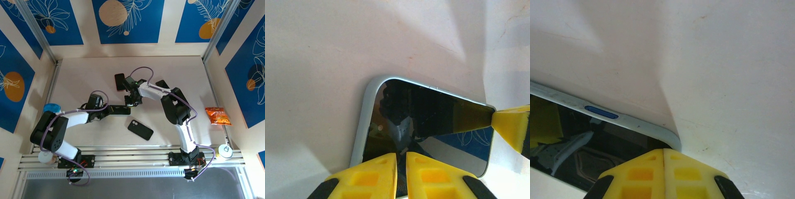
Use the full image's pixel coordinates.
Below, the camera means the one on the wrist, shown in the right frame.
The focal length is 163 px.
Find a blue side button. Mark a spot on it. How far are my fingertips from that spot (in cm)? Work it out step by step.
Where the fingertips would meet: at (663, 157), depth ≈ 9.4 cm
Blue side button: at (601, 112), depth ≈ 9.5 cm
Ahead = object depth - fingertip depth = 9.5 - 9.4 = 0.1 cm
Right of the fingertips ≈ -3.7 cm
Down from the fingertips ≈ -2.6 cm
Total distance = √(ahead² + right² + down²) = √(0.1² + (-3.7)² + (-2.6)²) = 4.5 cm
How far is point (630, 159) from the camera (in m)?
0.098
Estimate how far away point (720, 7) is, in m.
0.065
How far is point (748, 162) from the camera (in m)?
0.087
